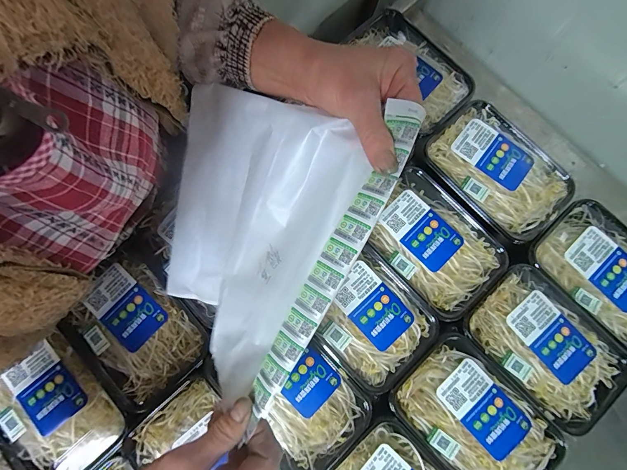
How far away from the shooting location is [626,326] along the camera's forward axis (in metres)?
0.409

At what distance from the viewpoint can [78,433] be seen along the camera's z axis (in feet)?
1.244

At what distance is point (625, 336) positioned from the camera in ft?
1.352

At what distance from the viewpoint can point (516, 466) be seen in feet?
1.210

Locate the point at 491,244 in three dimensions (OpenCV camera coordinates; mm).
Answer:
(230, 13, 420)

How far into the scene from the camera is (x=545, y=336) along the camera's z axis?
1.294 feet

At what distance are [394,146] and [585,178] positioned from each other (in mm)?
473

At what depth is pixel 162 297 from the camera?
0.406m

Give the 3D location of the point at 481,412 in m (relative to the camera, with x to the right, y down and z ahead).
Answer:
(0.194, 0.206, 0.377)

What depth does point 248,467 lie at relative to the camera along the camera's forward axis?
0.219 meters

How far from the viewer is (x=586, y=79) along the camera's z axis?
54.4 cm

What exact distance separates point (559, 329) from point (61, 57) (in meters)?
0.528

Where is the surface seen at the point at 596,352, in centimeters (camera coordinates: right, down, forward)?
(34.2, 14.2, 39.3)

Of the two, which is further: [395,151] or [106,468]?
[106,468]

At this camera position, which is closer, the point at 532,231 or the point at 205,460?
the point at 205,460

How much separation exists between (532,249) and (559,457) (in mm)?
241

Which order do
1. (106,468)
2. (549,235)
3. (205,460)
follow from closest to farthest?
(205,460)
(106,468)
(549,235)

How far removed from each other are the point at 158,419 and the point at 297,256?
0.941ft

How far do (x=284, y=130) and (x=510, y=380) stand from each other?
384mm

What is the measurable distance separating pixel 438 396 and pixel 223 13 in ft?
1.484

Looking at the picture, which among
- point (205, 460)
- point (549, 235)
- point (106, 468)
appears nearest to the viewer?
point (205, 460)

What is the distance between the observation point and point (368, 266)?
1.329ft
